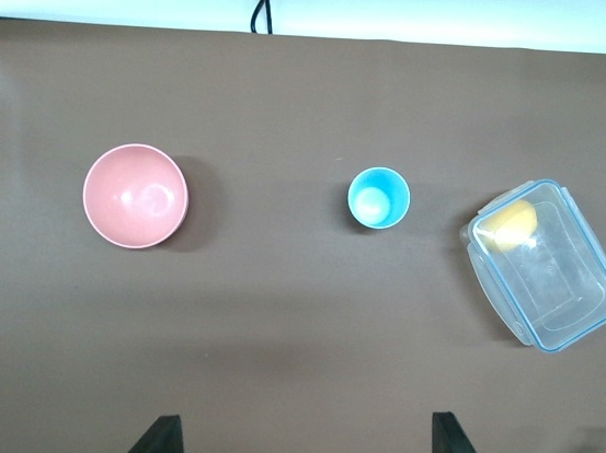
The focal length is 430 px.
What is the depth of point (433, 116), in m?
0.605
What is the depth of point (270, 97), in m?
0.600
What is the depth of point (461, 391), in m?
0.609
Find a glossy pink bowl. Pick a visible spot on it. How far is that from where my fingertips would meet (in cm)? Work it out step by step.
Where the fingertips would meet: pixel (308, 418), depth ≈ 16.4 cm
Glossy pink bowl: pixel (135, 190), depth ≈ 58.2 cm
Forward = object depth - fingertip depth = 58.2 - 16.4 = 41.8 cm
Right of the fingertips ≈ -26.7 cm
Down from the fingertips ≈ -16.1 cm
Straight-line distance = √(forward² + right² + down²) = √(41.8² + (-26.7)² + (-16.1)²) = 52.1 cm
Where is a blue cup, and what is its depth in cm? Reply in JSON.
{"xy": [379, 192], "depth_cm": 59.9}
